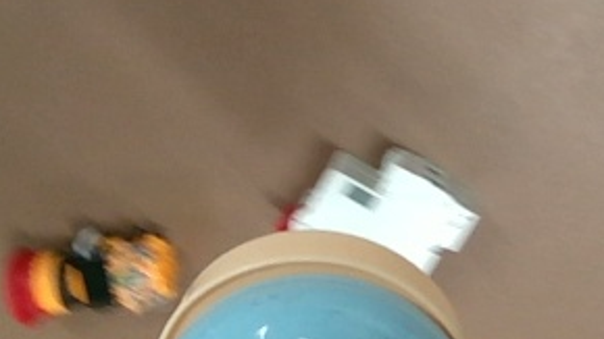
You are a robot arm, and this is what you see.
Would a gripper starting at the left edge of the image have more or less risk of hitting the white breaker at (398, 206) than one at the right edge?
=> less
If this photo were rotated a full 360 degrees, would the red-and-yellow push button at (96, 273) end up to the right or left of the white breaker at (398, 206)?
=> left
Trimming the image upward from its lower edge, which of the red-and-yellow push button at (96, 273) or the white breaker at (398, 206) is the last to be trimmed off?
=> the white breaker
If the robot turns its camera a little to the left, does the red-and-yellow push button at (96, 273) move toward the middle of the view?
=> yes
